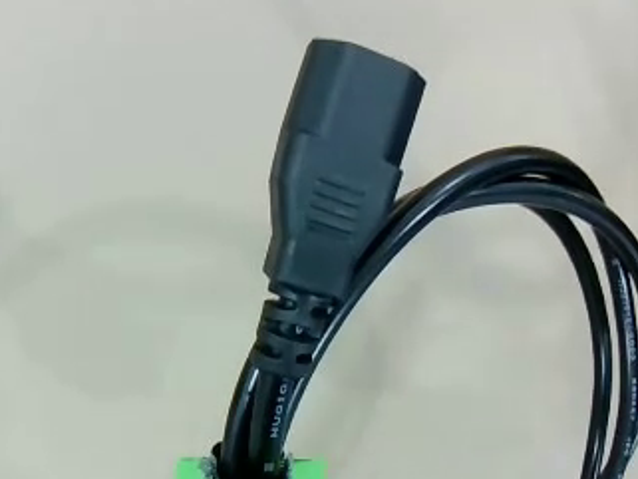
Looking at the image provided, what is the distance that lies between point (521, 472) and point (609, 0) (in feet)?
0.71

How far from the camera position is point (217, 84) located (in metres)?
0.27

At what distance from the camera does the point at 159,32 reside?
0.866ft

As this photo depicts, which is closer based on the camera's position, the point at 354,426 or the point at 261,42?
the point at 261,42

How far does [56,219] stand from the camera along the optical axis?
264 millimetres

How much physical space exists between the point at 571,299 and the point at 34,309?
0.23 meters

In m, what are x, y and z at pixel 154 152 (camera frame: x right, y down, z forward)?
(-0.062, -0.034, 0.269)

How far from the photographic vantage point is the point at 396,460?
0.990 ft

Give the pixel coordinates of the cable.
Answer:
[615,348]

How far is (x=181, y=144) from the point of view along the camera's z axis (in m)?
0.27

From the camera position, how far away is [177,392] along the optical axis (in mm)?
281

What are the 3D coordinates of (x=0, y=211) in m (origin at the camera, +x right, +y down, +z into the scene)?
(-0.122, -0.013, 0.260)

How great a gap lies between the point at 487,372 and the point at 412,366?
0.116 feet

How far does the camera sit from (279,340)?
129 mm

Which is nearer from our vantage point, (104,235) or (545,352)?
(104,235)

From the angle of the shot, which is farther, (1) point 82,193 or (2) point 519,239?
(2) point 519,239

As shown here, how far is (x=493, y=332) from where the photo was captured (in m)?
0.30

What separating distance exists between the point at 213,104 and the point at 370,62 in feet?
0.51
